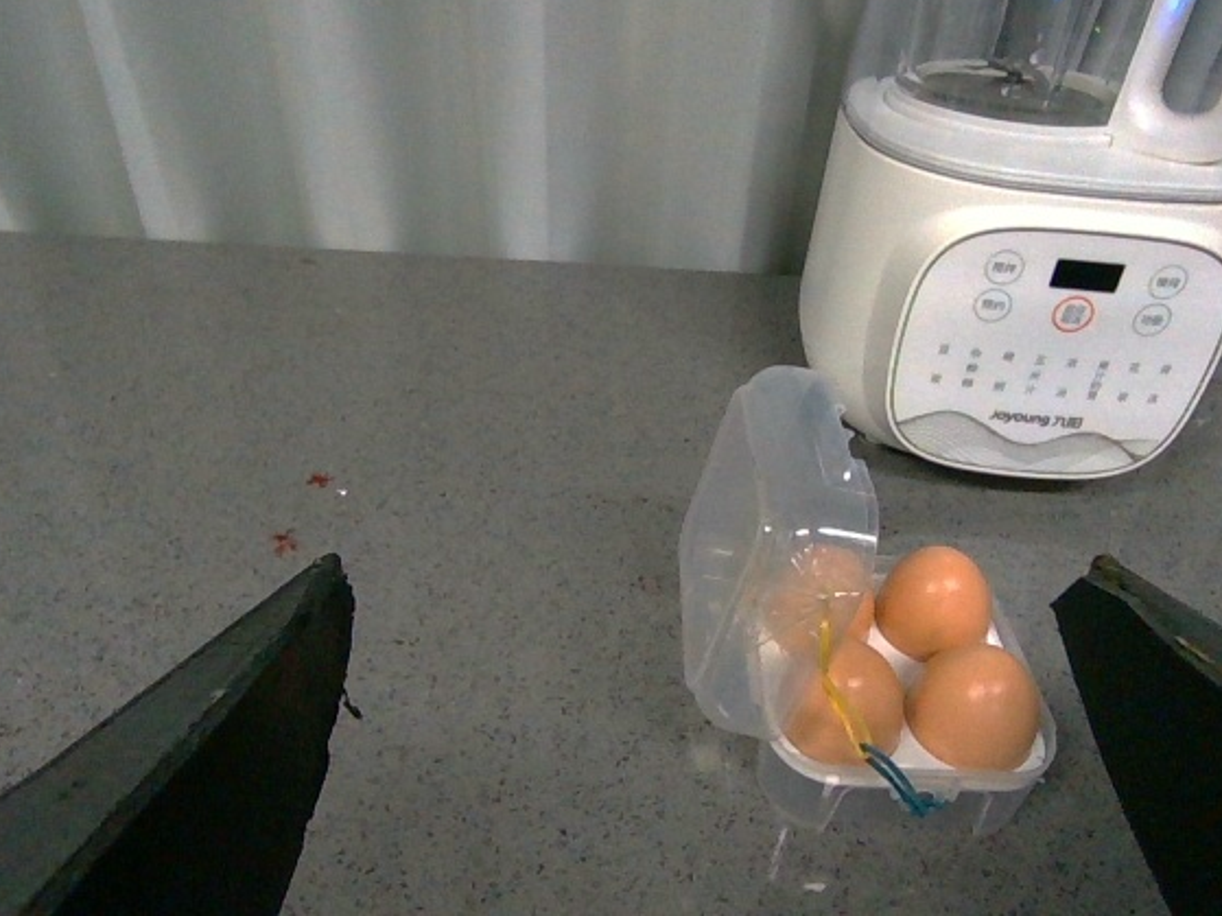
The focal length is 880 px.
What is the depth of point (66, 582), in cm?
37.7
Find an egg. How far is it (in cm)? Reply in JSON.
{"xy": [971, 702], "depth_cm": 28.4}
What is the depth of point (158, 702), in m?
0.07
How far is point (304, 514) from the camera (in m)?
0.42
